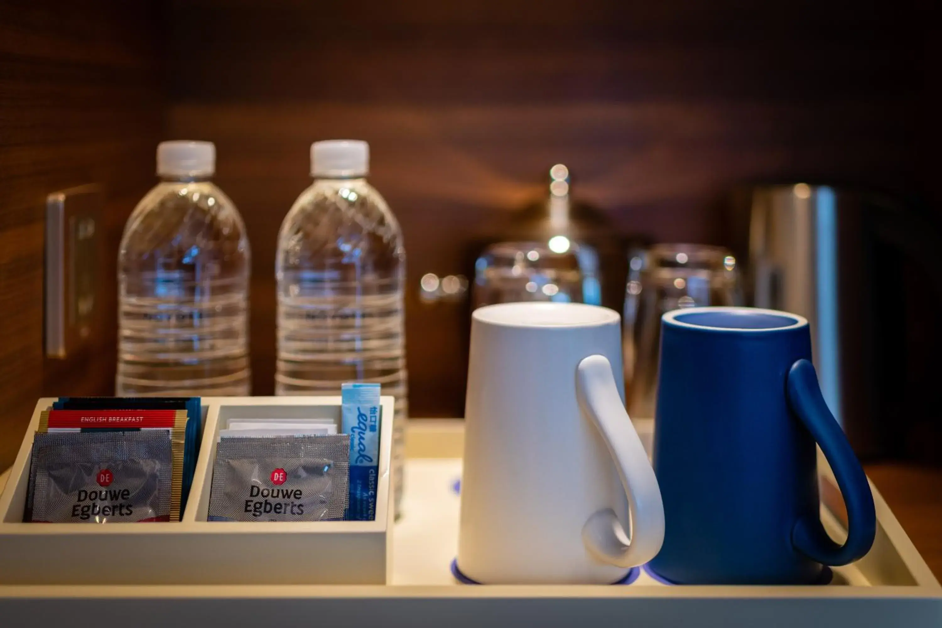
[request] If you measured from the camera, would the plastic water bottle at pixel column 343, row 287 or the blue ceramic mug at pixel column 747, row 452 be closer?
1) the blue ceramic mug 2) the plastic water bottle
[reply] 1)
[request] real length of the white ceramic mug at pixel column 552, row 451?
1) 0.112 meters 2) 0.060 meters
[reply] 1)
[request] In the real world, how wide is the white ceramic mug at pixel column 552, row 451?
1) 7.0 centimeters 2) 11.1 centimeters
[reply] 1)
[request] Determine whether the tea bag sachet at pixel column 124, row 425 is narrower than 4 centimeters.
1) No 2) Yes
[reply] 1)
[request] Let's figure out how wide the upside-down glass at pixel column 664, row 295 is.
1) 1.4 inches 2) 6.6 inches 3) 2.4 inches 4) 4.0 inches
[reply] 3)
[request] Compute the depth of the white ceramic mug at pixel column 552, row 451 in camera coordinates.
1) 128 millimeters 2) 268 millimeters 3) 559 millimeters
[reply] 3)
